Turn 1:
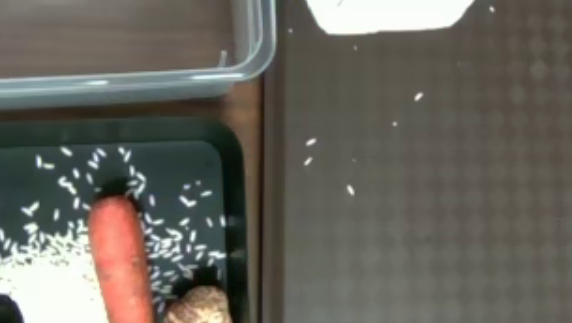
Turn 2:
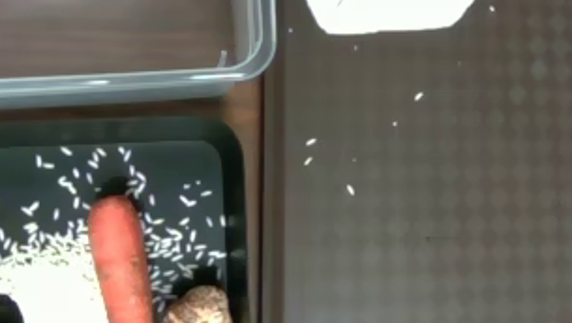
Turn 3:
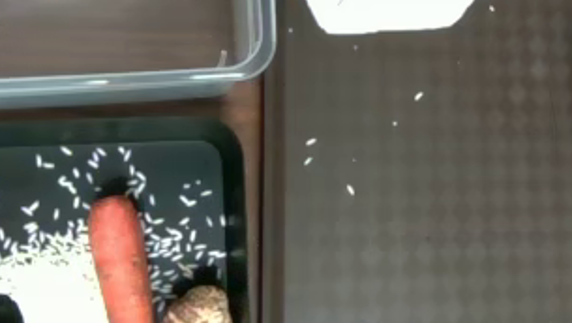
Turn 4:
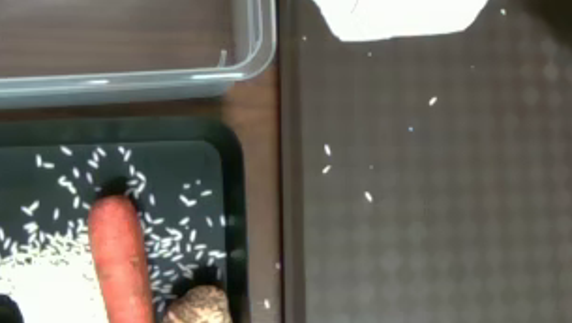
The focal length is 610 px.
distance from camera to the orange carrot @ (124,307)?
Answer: 13.4 in
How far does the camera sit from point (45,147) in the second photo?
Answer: 14.3 in
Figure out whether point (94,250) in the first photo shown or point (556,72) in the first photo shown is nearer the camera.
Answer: Point (94,250) in the first photo shown
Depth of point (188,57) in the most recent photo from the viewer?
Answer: 15.0 in
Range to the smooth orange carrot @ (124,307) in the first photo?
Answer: 13.4 in
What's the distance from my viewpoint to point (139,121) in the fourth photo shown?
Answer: 14.3 in
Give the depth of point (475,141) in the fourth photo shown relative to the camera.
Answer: 15.8 in
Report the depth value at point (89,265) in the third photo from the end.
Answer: 14.2 in
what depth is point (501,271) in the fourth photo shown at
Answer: 15.7 in
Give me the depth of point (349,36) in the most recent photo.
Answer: 15.5 in
